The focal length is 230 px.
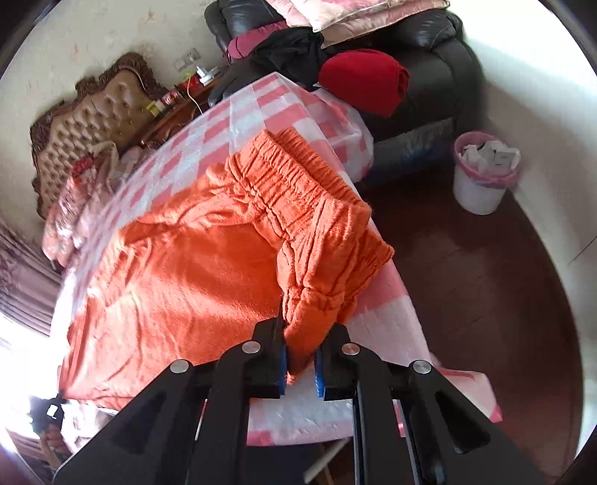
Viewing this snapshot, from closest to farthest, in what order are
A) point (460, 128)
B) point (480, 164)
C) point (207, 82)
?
point (480, 164)
point (460, 128)
point (207, 82)

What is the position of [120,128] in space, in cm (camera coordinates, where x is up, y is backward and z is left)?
(81.9, -105.6, 121.6)

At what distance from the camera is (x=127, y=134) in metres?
1.109

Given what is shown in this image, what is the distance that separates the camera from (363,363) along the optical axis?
69 millimetres

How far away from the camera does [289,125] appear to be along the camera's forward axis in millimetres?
242

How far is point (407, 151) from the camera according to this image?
0.646m

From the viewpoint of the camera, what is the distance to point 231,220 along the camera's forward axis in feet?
0.558

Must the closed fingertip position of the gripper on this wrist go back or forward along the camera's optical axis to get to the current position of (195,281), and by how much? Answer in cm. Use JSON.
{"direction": "forward", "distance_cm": 3.1}

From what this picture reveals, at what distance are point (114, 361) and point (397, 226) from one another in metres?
0.833

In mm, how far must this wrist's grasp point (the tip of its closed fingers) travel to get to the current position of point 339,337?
45

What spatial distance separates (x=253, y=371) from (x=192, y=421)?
0.028 meters

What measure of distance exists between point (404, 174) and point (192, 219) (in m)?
0.755

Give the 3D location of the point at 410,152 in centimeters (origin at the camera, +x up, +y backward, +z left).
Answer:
(32.0, -64.9, -36.4)

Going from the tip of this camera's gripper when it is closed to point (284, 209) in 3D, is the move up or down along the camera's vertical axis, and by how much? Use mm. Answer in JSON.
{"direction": "up", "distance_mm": 61}

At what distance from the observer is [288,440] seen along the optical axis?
0.103 meters

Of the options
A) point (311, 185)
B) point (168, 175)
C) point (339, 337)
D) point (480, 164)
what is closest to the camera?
point (339, 337)

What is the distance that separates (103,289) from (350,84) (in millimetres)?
637

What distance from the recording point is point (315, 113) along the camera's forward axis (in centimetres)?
47.3

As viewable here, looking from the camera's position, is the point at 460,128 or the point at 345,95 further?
the point at 460,128

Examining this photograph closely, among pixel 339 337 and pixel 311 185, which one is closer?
pixel 339 337

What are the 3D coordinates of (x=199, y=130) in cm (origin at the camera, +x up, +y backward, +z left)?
(23.4, -38.4, 19.7)

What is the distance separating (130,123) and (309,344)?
5.656ft

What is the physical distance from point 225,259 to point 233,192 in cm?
5.0

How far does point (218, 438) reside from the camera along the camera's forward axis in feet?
0.127

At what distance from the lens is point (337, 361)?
0.074 metres

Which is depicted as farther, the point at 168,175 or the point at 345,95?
the point at 345,95

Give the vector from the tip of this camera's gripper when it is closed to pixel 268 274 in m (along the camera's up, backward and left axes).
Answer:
(0.021, -0.020, 0.022)
